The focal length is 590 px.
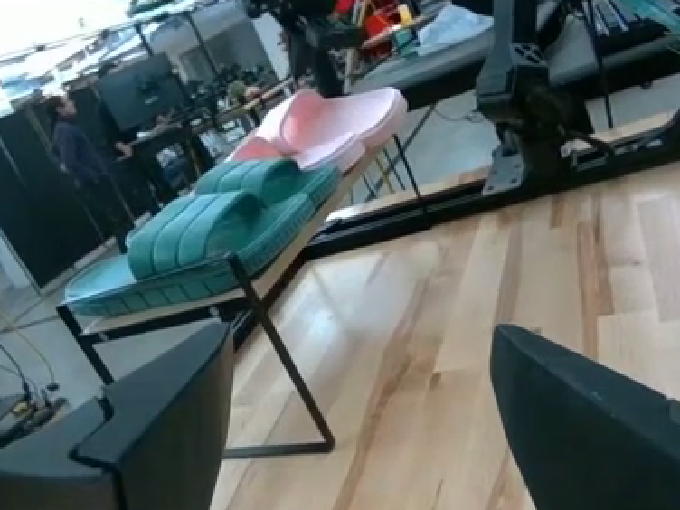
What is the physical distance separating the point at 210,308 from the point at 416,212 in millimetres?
442

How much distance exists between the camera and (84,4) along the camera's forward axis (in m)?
4.465

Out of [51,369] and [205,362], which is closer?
[205,362]

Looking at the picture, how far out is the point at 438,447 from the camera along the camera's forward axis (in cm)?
42.7

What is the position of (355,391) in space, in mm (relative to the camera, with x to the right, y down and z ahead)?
(13, 123, 533)

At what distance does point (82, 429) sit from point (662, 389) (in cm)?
40.9

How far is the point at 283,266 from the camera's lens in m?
0.449

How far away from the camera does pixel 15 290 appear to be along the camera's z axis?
14.472 ft

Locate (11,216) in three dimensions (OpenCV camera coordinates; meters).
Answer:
(-2.564, -0.303, 4.425)

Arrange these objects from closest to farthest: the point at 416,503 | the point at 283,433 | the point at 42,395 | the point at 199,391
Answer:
the point at 199,391 → the point at 416,503 → the point at 283,433 → the point at 42,395

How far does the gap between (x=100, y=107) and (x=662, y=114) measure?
165.68 inches

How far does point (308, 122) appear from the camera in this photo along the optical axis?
26.34 inches

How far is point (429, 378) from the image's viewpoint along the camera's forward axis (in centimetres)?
50.3

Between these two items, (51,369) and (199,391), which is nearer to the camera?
(199,391)

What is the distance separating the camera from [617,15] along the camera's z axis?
1.015 m

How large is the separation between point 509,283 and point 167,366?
1.765 ft

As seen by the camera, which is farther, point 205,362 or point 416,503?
point 416,503

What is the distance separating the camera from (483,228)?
726 mm

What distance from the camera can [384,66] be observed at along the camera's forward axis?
1303 millimetres

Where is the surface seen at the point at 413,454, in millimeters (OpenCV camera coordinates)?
(53, 145, 429)

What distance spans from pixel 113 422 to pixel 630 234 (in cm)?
59.2

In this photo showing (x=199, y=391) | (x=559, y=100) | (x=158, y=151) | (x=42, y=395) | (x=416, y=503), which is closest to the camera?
(x=199, y=391)

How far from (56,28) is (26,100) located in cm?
61.6
